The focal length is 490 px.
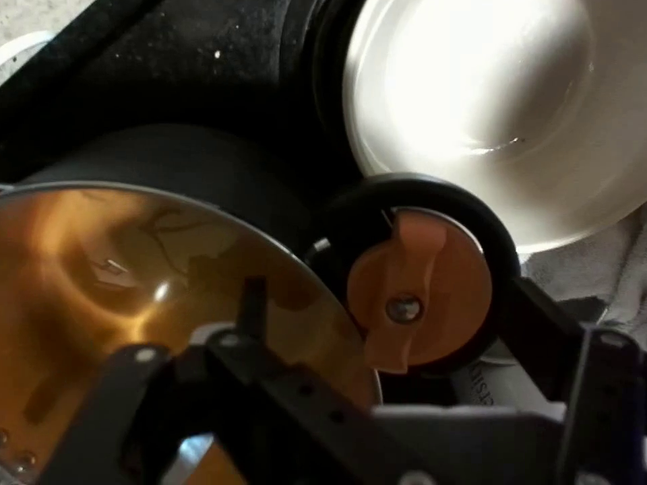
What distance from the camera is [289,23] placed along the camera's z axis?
293mm

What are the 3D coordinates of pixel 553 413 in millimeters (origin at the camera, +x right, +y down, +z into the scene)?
(138, 104, 308)

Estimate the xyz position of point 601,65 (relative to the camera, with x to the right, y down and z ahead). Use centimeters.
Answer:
(14.0, -9.0, 26.1)

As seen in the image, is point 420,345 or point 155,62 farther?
point 155,62

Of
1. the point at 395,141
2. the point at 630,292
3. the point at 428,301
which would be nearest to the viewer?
the point at 428,301

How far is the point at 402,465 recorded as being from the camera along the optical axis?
73mm

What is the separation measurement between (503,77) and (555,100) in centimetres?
3.1

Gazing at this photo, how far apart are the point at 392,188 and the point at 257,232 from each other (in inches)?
1.88

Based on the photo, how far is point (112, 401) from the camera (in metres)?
0.09

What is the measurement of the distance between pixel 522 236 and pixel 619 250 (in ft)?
0.29

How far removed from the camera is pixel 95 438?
0.08m

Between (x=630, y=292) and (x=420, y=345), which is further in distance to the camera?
(x=630, y=292)

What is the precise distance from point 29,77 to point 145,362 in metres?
0.27

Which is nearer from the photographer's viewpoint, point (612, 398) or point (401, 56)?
point (612, 398)

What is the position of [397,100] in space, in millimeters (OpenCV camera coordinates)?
(41, -78, 276)

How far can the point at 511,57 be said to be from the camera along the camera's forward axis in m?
0.27

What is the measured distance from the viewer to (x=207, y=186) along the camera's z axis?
0.18 meters

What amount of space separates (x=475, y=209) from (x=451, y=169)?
124 mm

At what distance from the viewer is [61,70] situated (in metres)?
0.30

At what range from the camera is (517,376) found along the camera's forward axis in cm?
33.8

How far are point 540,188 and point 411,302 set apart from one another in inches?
5.27

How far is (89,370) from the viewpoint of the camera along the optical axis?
0.31 metres

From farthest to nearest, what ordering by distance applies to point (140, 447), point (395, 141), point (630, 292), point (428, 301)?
point (630, 292)
point (395, 141)
point (428, 301)
point (140, 447)
